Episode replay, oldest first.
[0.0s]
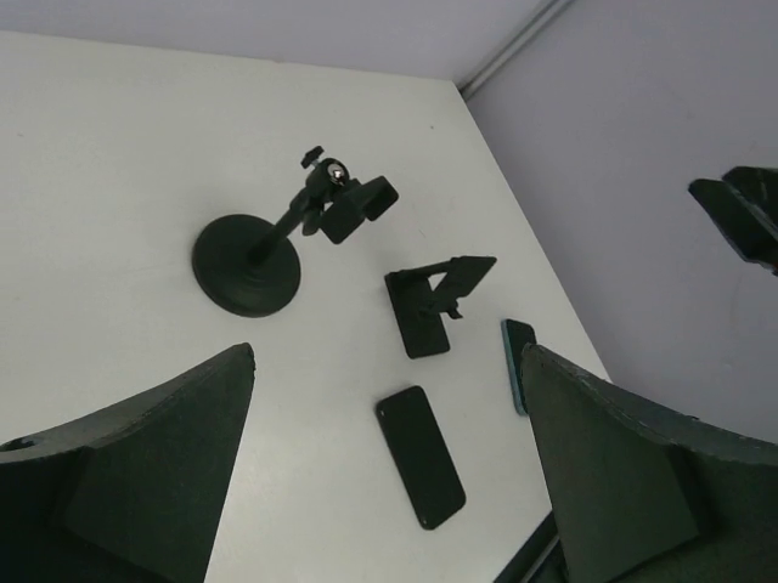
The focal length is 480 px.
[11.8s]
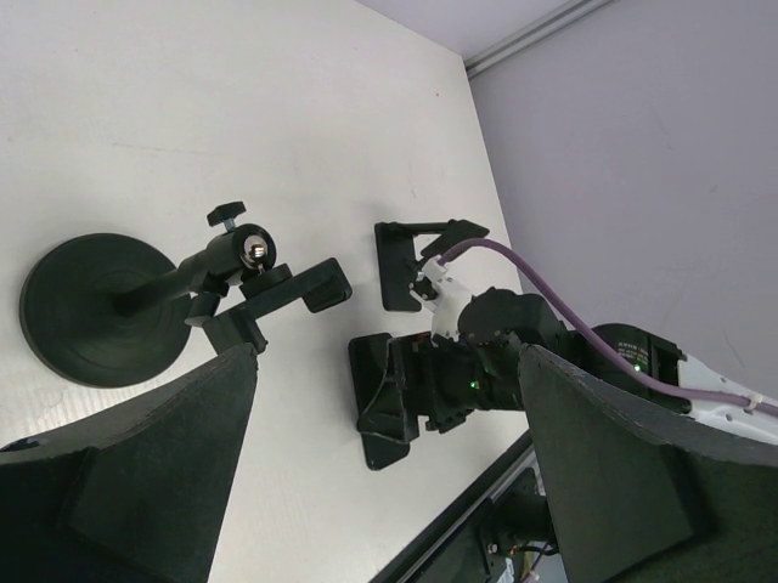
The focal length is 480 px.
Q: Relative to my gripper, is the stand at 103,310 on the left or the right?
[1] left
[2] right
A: [1]
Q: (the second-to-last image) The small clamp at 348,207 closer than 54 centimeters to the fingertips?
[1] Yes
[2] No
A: [1]
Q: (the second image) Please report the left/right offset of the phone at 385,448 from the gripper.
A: left 0.5 centimeters
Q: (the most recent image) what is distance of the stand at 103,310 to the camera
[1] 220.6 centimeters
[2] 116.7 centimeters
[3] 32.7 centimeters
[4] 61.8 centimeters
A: [3]
